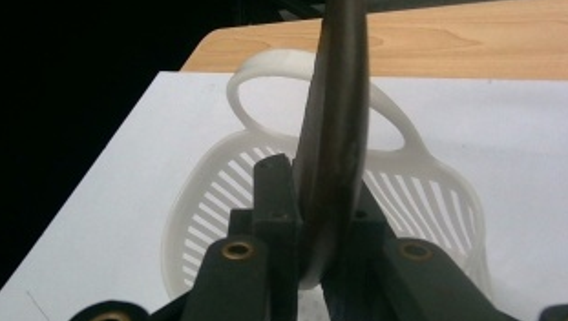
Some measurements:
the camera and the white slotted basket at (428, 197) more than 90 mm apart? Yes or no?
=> Yes.
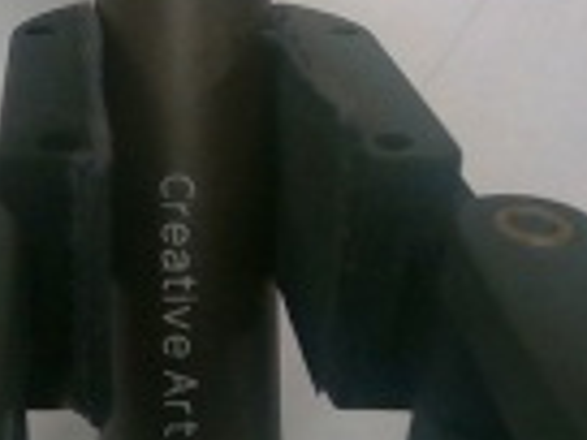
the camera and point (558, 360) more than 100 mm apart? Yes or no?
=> No.
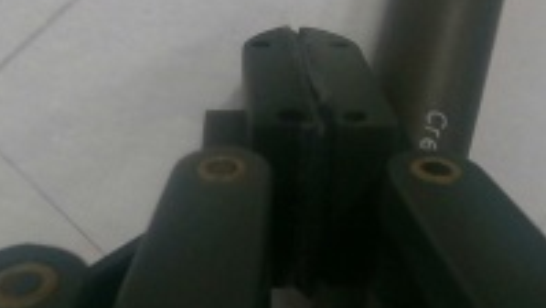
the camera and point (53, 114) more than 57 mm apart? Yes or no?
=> Yes.
